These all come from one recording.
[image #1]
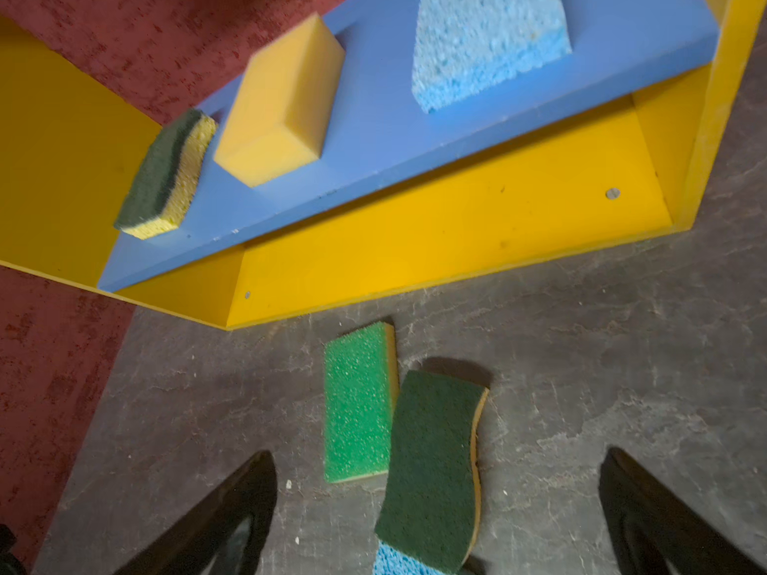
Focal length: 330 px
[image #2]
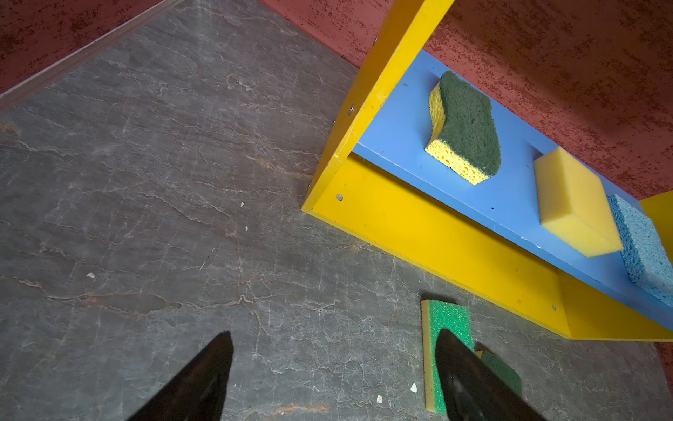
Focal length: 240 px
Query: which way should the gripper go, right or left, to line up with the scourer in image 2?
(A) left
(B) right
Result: (B)
